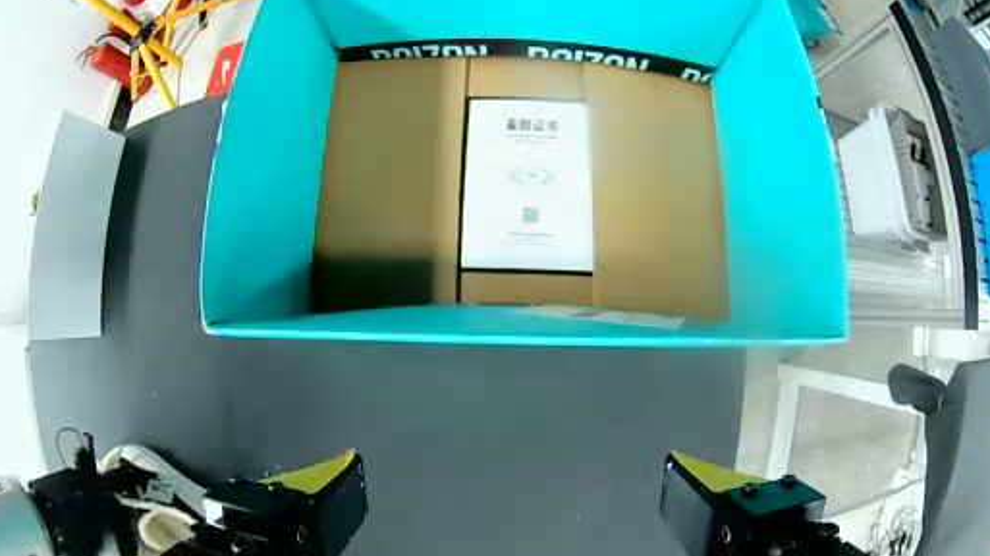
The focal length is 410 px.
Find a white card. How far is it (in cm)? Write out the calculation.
Position in the image: (527, 184)
Endpoints: (464, 186), (591, 186)
Size in the image = 591 - 464 = 127 px
Real size ≈ 11.3 cm
Distance from the camera = focal length · real size / size in the image = 410 · 11.3 / 127 = 36.5 cm
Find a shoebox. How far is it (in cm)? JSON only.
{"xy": [527, 134], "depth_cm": 34.7}
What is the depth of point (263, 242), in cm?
25.6
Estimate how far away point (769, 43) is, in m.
0.23
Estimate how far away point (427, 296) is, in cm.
34.4
